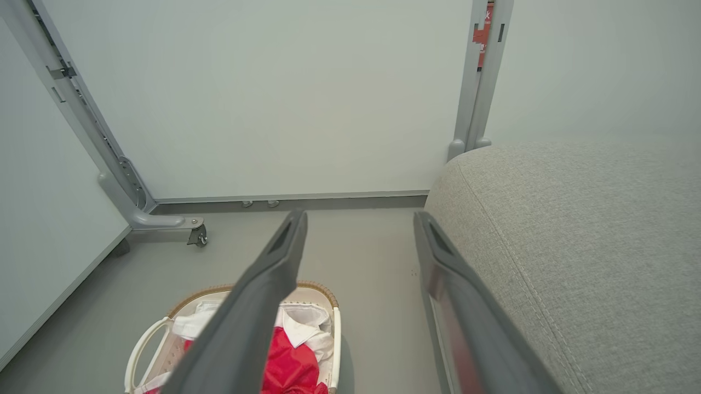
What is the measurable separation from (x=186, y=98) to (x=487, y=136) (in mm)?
780

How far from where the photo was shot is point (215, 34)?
58.9 centimetres

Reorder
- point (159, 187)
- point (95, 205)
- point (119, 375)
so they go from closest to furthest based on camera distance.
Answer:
1. point (119, 375)
2. point (95, 205)
3. point (159, 187)

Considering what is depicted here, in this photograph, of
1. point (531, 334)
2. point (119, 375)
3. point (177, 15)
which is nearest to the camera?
point (531, 334)

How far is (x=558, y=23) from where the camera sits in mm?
546

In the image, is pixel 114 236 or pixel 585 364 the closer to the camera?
pixel 585 364

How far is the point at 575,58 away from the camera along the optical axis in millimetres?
580

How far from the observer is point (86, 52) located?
0.613m

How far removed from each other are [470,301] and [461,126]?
2.303 feet

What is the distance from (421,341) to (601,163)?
0.414 meters

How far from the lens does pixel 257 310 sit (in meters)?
0.069

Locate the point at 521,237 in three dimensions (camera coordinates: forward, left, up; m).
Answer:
(0.280, -0.181, -0.044)

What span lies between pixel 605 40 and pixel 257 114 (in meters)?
0.818

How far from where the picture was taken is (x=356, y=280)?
2.110 feet

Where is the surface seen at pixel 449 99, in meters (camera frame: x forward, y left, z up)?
(0.651, -0.244, 0.235)

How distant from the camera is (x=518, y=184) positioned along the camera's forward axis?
1.107 feet

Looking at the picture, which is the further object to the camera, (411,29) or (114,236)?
(114,236)

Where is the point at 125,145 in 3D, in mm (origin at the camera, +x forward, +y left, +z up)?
(759, 648, 148)

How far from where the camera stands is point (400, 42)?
1.929 feet

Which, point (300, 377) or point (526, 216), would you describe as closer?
point (526, 216)

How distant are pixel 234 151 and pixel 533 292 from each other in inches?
29.35

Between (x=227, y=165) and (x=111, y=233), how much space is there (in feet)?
1.146

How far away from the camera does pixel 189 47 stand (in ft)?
1.991
